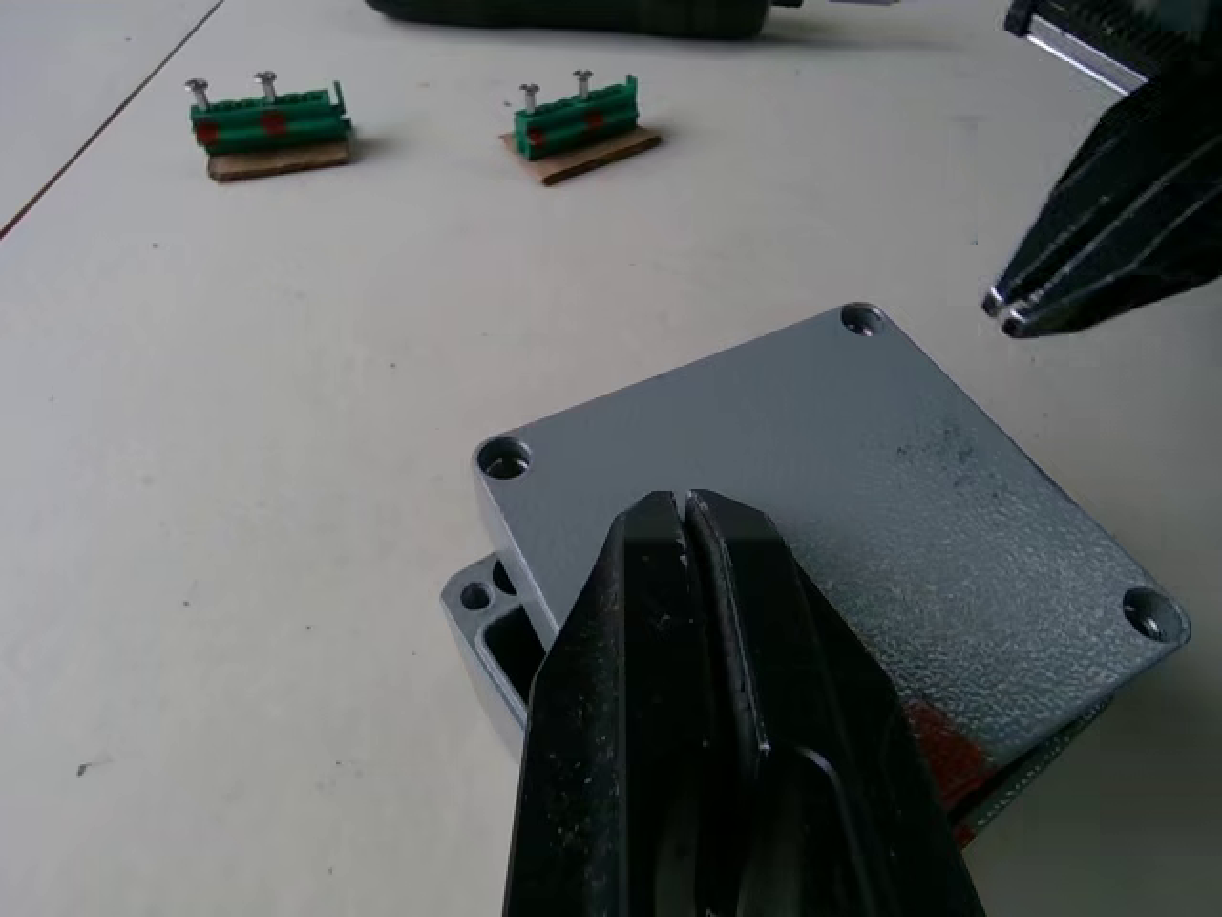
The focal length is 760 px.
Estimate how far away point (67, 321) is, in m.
0.20
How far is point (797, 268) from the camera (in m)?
0.23
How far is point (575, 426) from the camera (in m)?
0.12
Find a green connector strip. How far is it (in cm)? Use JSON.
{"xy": [575, 123], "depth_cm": 25.2}
